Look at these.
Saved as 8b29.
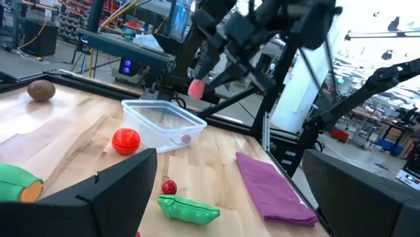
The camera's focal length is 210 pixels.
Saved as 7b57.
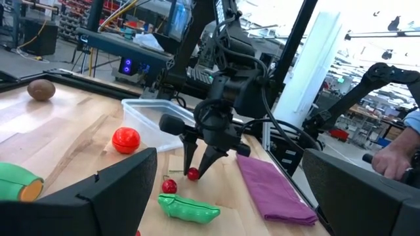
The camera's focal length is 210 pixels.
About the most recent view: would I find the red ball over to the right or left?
left
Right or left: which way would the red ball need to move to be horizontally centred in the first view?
right
